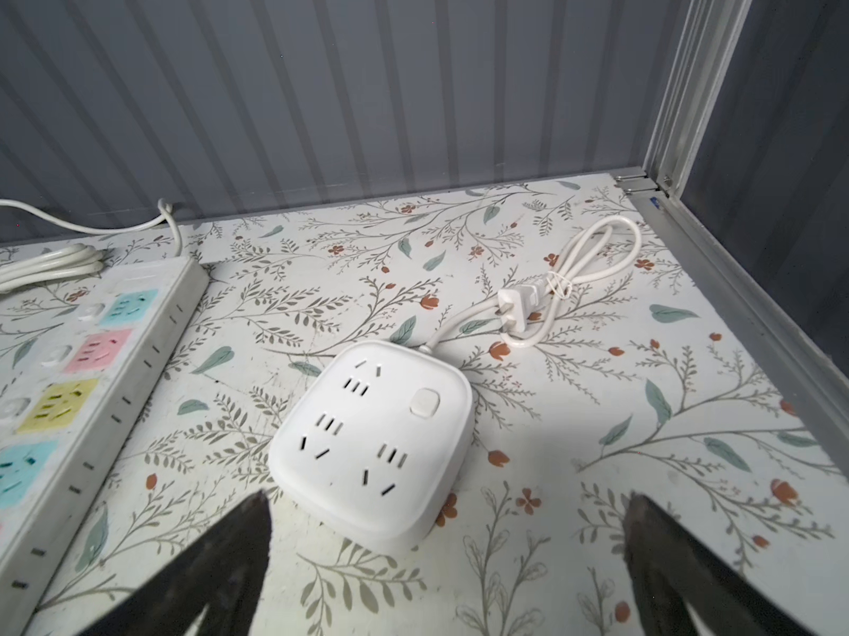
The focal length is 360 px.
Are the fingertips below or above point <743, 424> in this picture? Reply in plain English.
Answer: In the picture, the fingertips are below point <743, 424>.
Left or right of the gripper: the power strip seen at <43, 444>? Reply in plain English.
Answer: Relative to my fingers, the power strip seen at <43, 444> is on my left.
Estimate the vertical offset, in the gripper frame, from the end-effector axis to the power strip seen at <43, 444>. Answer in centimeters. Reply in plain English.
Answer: The up/down offset of the power strip seen at <43, 444> from the tool axis, in the end effector's frame, is 7.7 centimeters down.
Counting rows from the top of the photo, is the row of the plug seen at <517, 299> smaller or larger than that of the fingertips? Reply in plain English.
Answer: The row number is smaller for the plug seen at <517, 299>.
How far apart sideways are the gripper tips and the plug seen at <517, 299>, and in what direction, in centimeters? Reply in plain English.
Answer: The side offset from the fingertips to the plug seen at <517, 299> works out to 5.1 centimeters to the right.
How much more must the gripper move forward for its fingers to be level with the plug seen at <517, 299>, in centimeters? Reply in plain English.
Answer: The axial distance from the jaws to the plug seen at <517, 299> is 16.2 centimeters.
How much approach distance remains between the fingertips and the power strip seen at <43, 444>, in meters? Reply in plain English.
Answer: In the pointing direction, the distance still to close between the jaws and the power strip seen at <43, 444> is 0.097 meters.
